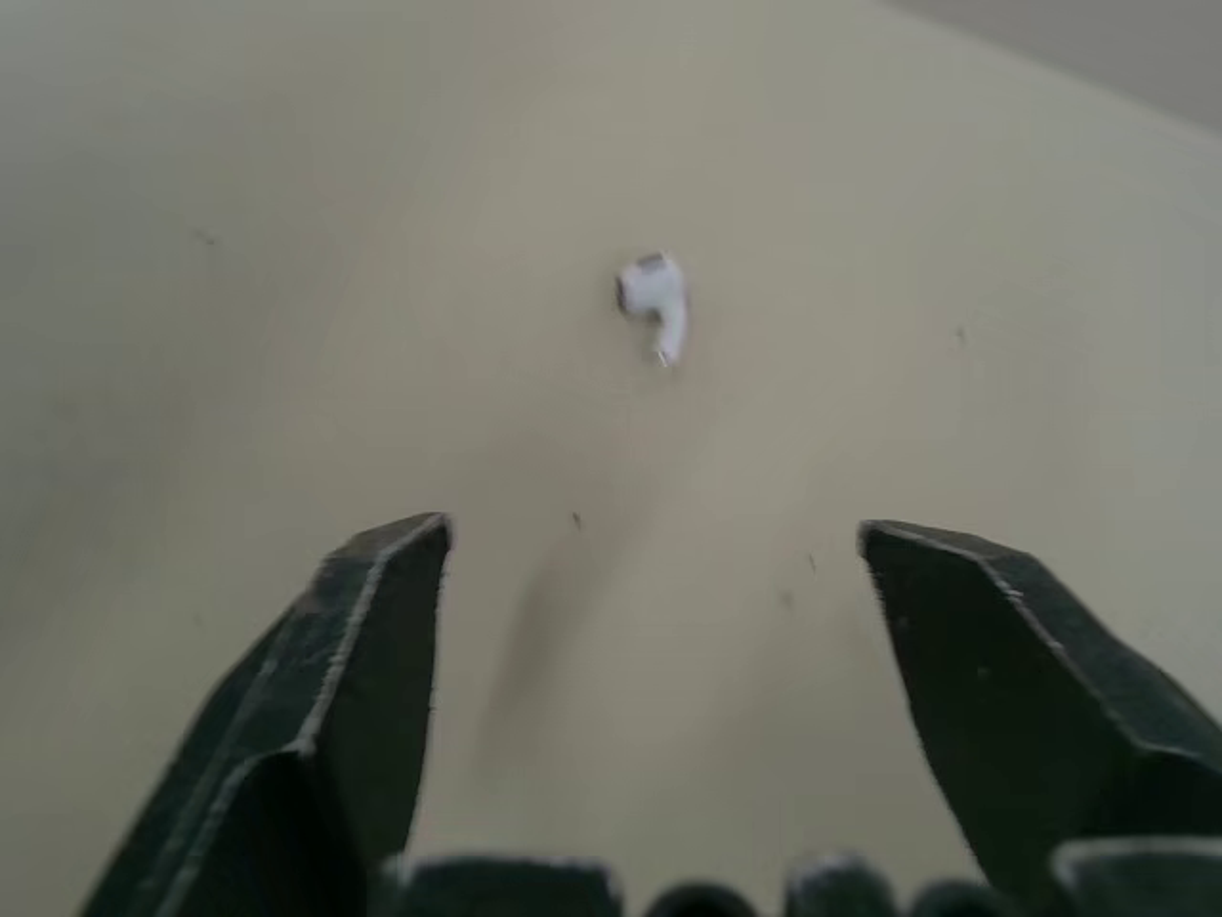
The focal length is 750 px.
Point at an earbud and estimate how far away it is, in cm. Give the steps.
Location: (653, 298)
Edge pixels: (633, 264), (685, 336)
Span in pixels = √((685 - 633)² + (336 - 264)²) = 89 px
Actual span ≈ 2.1 cm
Depth = focal length · actual span / span in pixels = 750 · 2.1 / 89 = 17.7 cm
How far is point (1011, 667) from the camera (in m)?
0.071
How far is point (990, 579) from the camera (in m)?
0.075
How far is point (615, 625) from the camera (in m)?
0.134
